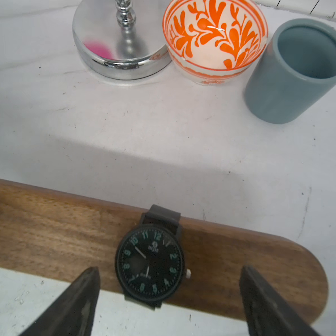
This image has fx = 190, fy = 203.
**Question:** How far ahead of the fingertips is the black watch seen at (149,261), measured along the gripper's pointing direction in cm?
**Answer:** 1.5 centimeters

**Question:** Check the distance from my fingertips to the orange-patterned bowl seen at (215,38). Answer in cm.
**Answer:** 27.1 centimeters

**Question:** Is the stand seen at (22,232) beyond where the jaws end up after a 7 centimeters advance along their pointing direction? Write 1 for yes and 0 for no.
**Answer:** 0

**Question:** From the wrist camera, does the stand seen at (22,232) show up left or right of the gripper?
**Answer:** left

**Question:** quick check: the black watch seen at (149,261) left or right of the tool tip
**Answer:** left

